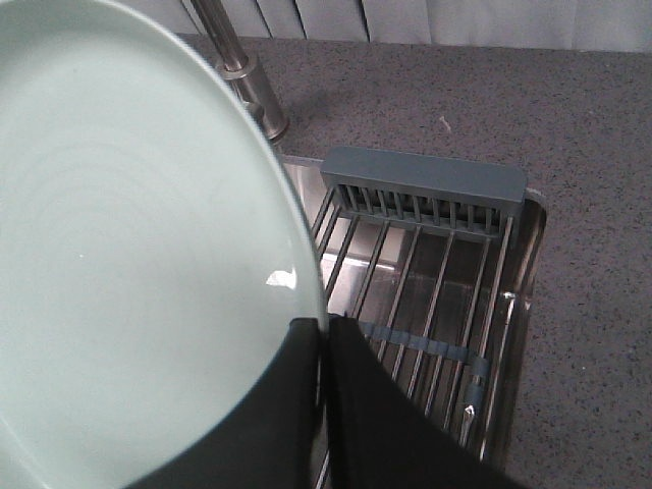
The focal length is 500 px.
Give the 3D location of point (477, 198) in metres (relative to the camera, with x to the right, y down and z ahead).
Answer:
(0.132, -0.027, 0.439)

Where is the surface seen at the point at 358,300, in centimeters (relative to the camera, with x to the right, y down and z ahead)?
(3.1, 6.6, 46.6)

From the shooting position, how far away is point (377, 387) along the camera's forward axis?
0.09 meters

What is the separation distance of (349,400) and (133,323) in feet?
0.38

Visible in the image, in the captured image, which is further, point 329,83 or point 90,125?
point 329,83

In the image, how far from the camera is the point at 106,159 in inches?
6.72

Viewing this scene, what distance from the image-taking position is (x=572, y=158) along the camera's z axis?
444 millimetres

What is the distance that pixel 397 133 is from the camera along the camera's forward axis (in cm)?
51.2

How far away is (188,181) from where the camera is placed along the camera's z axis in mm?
161

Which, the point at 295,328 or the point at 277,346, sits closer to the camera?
the point at 295,328

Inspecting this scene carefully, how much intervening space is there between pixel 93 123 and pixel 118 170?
18 mm

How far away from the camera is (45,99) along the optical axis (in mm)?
175

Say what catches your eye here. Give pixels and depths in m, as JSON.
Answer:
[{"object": "plate", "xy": [133, 265], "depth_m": 0.172}]

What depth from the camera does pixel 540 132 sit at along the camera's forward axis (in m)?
0.47

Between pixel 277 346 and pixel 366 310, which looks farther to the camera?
pixel 366 310

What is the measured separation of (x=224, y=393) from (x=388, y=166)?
0.35 meters

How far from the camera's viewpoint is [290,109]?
567mm

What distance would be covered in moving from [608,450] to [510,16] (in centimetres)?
39.9
